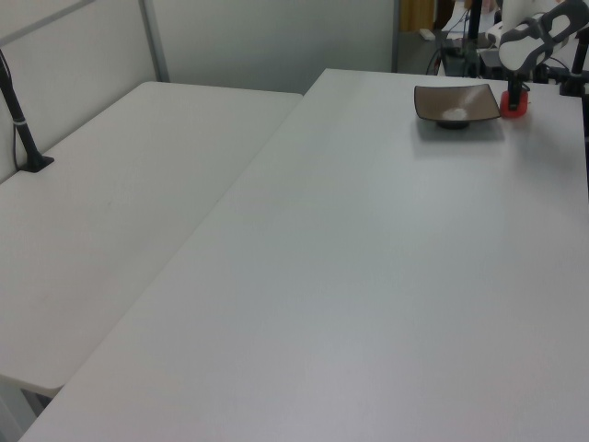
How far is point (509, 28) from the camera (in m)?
1.310
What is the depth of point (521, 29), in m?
1.223
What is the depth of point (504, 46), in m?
1.236
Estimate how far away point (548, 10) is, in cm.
122.4
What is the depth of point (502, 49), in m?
1.243
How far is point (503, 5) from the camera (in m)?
1.289
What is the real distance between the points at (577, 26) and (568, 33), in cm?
2.6
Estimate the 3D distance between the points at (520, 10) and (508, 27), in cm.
5.5
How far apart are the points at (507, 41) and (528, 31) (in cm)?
6.5
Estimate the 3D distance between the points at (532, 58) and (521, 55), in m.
0.024
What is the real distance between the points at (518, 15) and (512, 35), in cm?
9.0
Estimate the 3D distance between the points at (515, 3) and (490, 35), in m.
0.155
